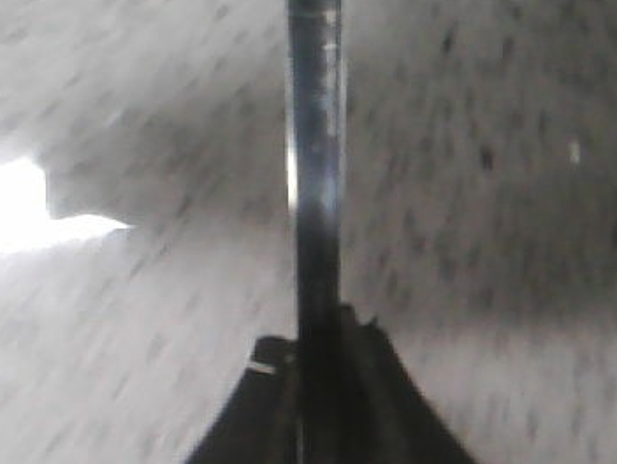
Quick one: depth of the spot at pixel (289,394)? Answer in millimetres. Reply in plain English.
Close to 97 mm.
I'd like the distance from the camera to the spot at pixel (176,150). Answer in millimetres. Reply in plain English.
The depth is 143 mm.
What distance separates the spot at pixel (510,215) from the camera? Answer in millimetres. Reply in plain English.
Roughly 147 mm.
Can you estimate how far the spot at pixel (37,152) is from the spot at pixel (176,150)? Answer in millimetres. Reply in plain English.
About 23 mm.
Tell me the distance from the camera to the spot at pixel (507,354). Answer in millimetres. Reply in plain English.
It's roughly 156 mm from the lens.
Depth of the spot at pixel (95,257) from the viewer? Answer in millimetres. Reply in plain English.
Roughly 149 mm from the viewpoint.
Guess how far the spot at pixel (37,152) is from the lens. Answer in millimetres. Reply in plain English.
Approximately 143 mm.
